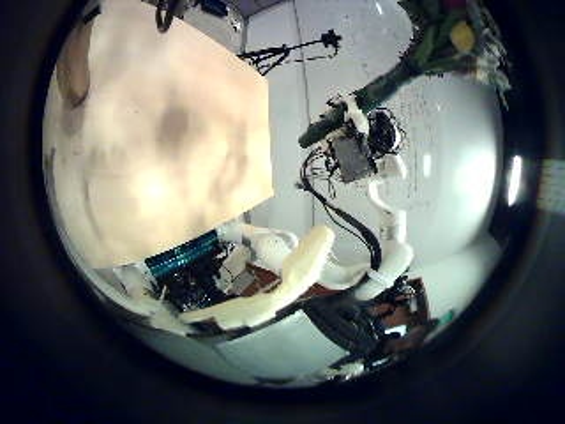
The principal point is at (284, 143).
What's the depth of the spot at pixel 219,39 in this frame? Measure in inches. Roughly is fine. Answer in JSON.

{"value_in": 49}

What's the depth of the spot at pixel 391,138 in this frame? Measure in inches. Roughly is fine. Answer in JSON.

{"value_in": 9}

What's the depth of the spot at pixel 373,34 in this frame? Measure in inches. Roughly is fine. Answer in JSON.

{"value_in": 38}

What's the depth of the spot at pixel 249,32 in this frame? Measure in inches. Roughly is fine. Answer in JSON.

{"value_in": 63}

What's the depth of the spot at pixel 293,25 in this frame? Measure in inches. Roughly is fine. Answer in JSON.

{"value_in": 52}

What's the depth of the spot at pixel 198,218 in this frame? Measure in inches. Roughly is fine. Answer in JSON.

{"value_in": 14}

